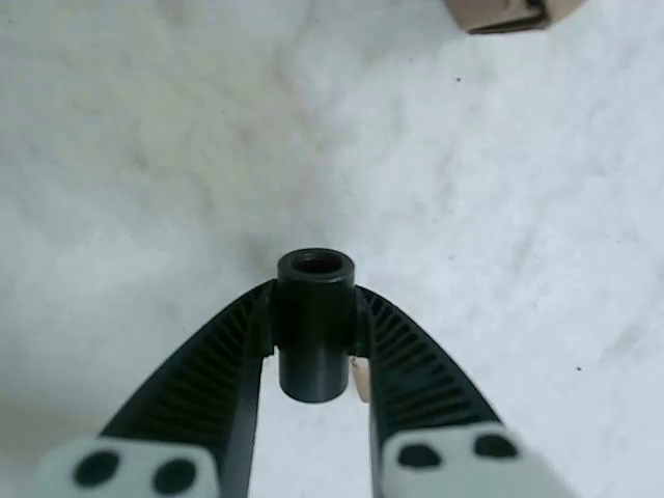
How far away from the viewer does the black sleeve near (313, 323) sit?
Options: 28.8 centimetres | 18.7 centimetres | 12.1 centimetres | 44.6 centimetres
Answer: 12.1 centimetres
Please determine whether the spot at pixel (504, 338) is closer to the camera than the spot at pixel (2, 178).
Options: Yes | No
Answer: No
I'd like to know which is nearer the camera: the spot at pixel (616, 337) or the spot at pixel (380, 154).
Options: the spot at pixel (380, 154) | the spot at pixel (616, 337)
Answer: the spot at pixel (380, 154)
